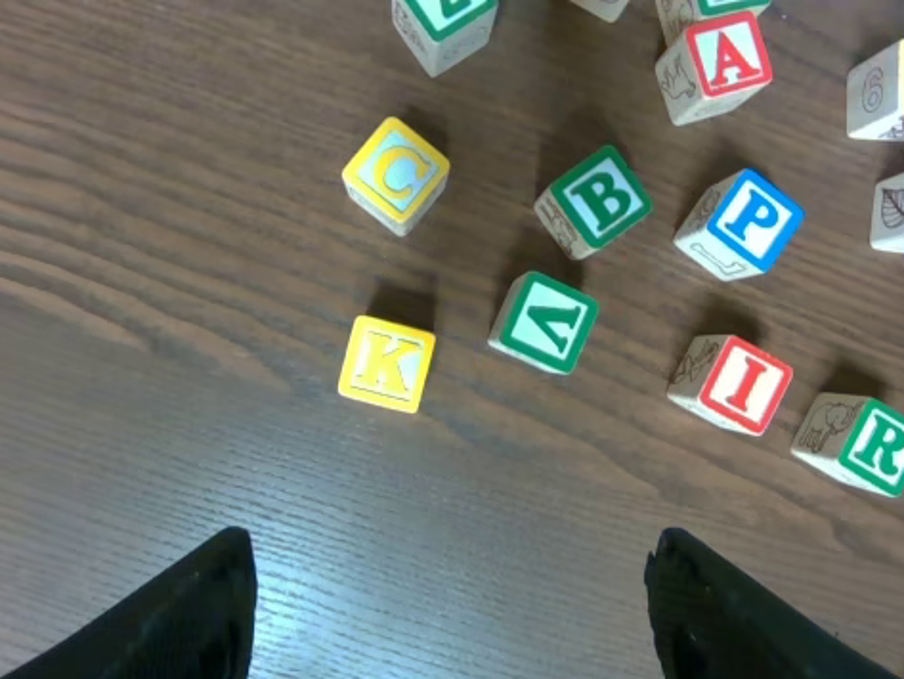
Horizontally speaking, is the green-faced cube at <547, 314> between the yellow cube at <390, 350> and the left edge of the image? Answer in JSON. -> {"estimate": "no"}
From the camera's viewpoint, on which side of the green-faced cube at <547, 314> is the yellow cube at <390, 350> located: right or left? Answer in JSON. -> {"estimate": "left"}
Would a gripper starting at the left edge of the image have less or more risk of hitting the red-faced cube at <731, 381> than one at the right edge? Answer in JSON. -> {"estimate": "less"}
